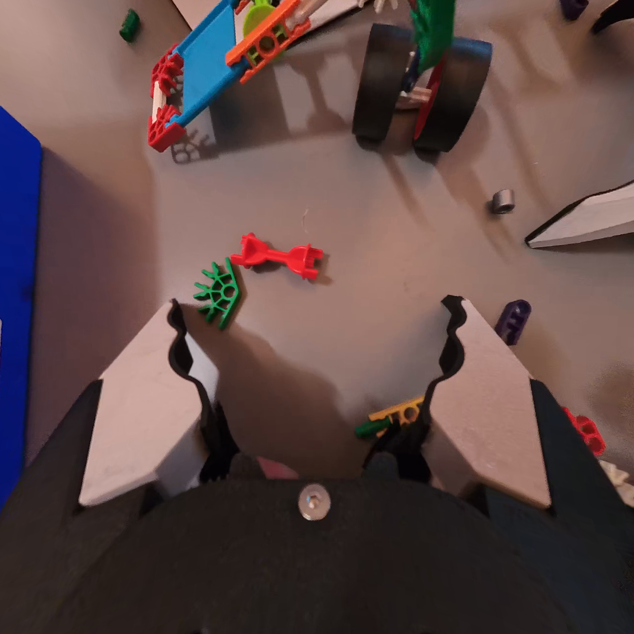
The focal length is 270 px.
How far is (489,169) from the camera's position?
15.3cm

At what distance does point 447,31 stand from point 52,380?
213 millimetres

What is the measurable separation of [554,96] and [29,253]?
0.31 metres

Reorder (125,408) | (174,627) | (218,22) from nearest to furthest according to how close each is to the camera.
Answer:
(174,627) → (125,408) → (218,22)

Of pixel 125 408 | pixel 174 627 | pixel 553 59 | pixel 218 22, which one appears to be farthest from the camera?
pixel 553 59

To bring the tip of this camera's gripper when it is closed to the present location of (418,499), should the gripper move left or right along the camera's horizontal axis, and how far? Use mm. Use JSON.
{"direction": "right", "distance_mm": 19}

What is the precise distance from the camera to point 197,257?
14.7 centimetres

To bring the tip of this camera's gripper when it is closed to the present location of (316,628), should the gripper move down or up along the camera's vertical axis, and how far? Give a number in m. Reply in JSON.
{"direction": "down", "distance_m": 0.058}

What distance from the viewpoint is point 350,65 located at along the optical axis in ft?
0.54

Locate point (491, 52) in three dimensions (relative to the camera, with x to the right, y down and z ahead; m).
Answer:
(0.075, -0.113, 0.114)

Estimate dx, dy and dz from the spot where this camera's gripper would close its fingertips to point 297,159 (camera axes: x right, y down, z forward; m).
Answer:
(-0.012, -0.077, 0.004)

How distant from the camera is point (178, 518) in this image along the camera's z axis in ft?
0.15

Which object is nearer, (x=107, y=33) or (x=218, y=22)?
(x=218, y=22)

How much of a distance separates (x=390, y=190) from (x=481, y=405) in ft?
0.41

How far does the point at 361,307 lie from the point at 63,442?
0.12 metres

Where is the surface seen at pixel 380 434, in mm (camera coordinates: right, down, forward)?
(31, 58, 131)

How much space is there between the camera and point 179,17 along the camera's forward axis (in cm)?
17.1

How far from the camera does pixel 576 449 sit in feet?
0.20

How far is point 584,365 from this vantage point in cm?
13.5

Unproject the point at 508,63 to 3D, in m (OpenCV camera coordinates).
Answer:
(0.118, -0.156, 0.163)

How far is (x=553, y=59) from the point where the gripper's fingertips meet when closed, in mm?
203

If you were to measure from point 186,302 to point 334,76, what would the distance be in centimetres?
16.4

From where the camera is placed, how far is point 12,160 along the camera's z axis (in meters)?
0.14

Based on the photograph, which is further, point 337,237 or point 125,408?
point 337,237

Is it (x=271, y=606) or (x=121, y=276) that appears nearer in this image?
(x=271, y=606)

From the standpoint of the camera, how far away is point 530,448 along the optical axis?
0.202 feet

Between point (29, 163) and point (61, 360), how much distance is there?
4.41 inches
